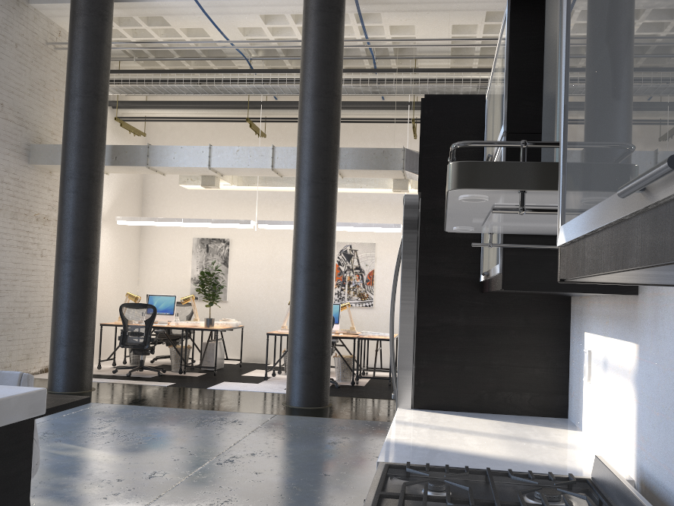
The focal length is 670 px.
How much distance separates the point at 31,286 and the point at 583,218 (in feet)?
33.3

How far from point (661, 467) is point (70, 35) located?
894 centimetres

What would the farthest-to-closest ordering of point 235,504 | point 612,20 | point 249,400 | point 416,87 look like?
1. point 416,87
2. point 249,400
3. point 235,504
4. point 612,20

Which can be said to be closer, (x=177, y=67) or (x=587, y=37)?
(x=587, y=37)

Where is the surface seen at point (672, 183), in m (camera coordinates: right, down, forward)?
(0.23, -0.05, 0.46)

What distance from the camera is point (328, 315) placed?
810 cm

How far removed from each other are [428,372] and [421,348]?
0.10 m

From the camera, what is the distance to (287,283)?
499 inches

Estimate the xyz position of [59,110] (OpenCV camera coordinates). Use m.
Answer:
(-4.20, -2.15, 10.35)

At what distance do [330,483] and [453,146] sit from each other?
13.3ft

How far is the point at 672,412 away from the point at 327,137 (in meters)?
6.96

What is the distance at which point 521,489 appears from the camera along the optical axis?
1.70 m

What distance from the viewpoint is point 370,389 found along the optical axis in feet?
31.7

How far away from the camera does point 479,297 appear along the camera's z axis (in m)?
2.72

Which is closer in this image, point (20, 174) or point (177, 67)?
point (20, 174)

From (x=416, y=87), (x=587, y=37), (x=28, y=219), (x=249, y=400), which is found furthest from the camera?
(x=416, y=87)

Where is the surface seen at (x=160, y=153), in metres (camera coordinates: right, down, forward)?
(-2.43, -1.36, 9.35)

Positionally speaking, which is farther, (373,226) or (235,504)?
(373,226)

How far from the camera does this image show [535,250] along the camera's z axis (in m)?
1.81

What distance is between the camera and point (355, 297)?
40.8 ft

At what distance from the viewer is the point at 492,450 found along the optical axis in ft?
6.60

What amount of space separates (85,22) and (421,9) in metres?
4.36

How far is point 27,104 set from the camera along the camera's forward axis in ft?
31.4
